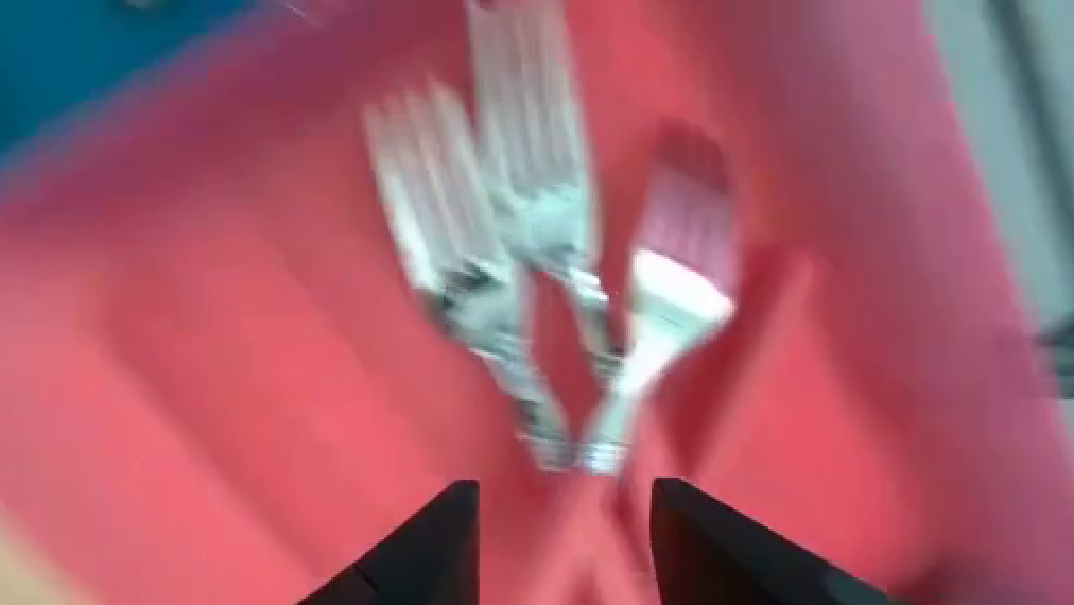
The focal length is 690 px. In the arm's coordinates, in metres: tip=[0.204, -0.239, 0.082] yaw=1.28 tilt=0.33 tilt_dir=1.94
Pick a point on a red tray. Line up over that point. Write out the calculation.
Red tray: at (162, 357)
Spot straight below the gripper: (467, 405)
Error right in the picture ~ -0.077 m
Error up in the picture ~ 0.016 m
Picture right, in the arm's axes = (cos(yaw), sin(yaw)) = (cos(1.28), sin(1.28)) = (0.287, 0.958)
Picture up, in the arm's axes = (-sin(yaw), cos(yaw)) = (-0.958, 0.287)
Move = error right * picture right + error up * picture up = -0.077 * (0.287, 0.958) + 0.016 * (-0.958, 0.287) = (-0.037, -0.069) m
Target = tip + move = (0.204, -0.239) + (-0.037, -0.069) = (0.167, -0.308) m
Length of the move = sqrt((-0.037)**2 + (-0.069)**2) = 0.078 m
Lined up before the move (within 0.02 m)? 0.078 >= 0.02, so no
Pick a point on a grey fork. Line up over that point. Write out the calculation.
Grey fork: at (459, 266)
Spot straight below the gripper: (467, 405)
Error right in the picture ~ -0.003 m
Error up in the picture ~ 0.038 m
Picture right, in the arm's axes = (cos(yaw), sin(yaw)) = (cos(1.28), sin(1.28)) = (0.287, 0.958)
Picture up, in the arm's axes = (-sin(yaw), cos(yaw)) = (-0.958, 0.287)
Move = error right * picture right + error up * picture up = -0.003 * (0.287, 0.958) + 0.038 * (-0.958, 0.287) = (-0.037, 0.008) m
Target = tip + move = (0.204, -0.239) + (-0.037, 0.008) = (0.167, -0.231) m
Length of the move = sqrt((-0.037)**2 + 0.008**2) = 0.038 m
Lined up before the move (within 0.02 m)? 0.038 >= 0.02, so no
